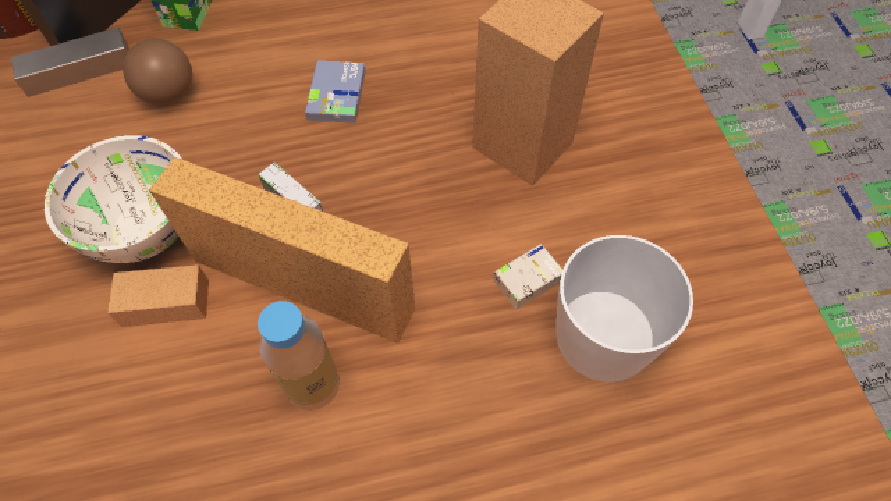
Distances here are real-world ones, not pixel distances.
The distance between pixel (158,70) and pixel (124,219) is 15 cm.
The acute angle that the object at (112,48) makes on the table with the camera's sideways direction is 23°.
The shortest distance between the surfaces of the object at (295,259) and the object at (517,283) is 8 cm.
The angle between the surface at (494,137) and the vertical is 0°.
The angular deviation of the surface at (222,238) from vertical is 0°.
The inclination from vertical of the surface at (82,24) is 0°.
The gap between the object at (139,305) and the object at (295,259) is 1 cm.
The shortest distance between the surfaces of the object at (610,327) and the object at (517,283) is 2 cm.
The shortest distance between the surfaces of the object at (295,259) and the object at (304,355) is 4 cm.
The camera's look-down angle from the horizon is 60°.
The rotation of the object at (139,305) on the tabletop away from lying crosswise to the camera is 6°.
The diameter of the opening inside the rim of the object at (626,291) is 10 cm.
